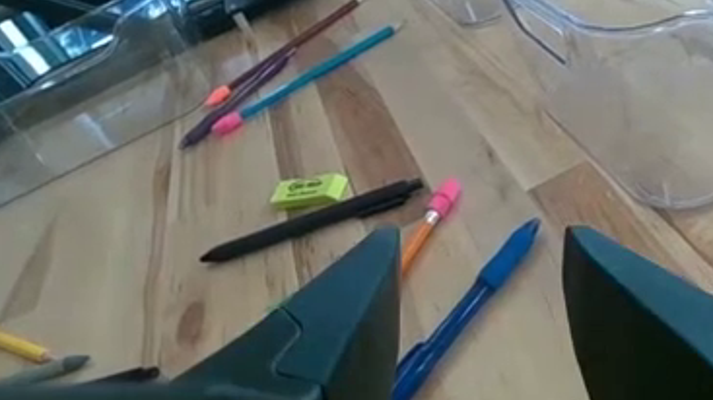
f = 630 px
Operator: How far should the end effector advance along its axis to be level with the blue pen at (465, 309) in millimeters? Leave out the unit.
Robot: 143
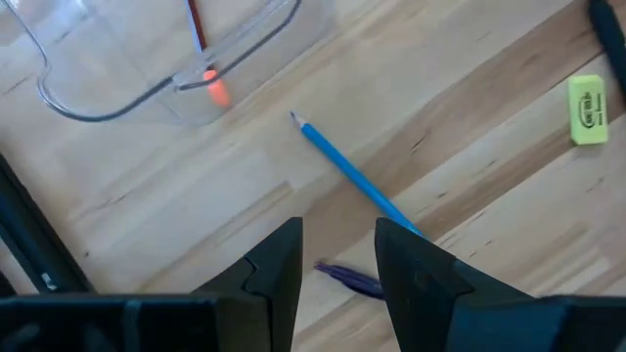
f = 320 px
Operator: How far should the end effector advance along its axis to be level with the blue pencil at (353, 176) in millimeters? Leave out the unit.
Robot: 124
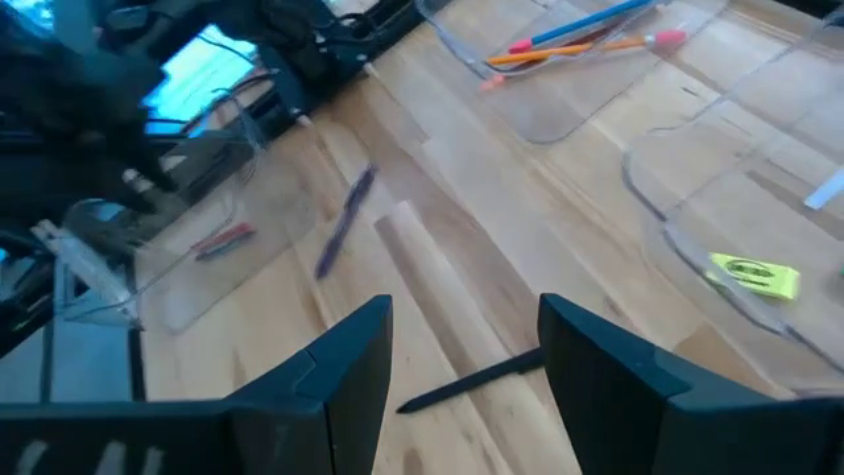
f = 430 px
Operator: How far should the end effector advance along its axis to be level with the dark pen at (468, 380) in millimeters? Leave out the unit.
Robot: 177
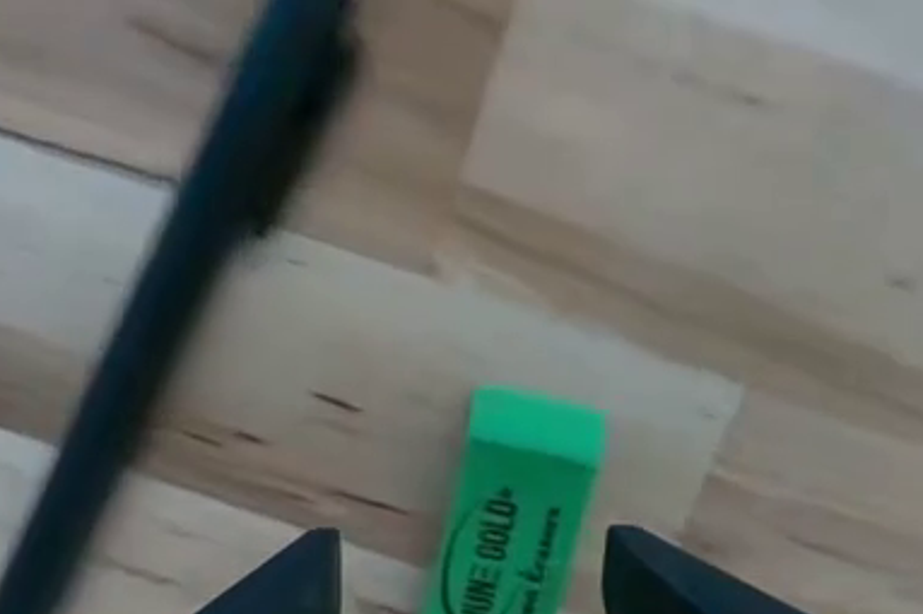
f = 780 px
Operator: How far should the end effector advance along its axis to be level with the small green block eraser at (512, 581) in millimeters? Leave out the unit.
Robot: 6
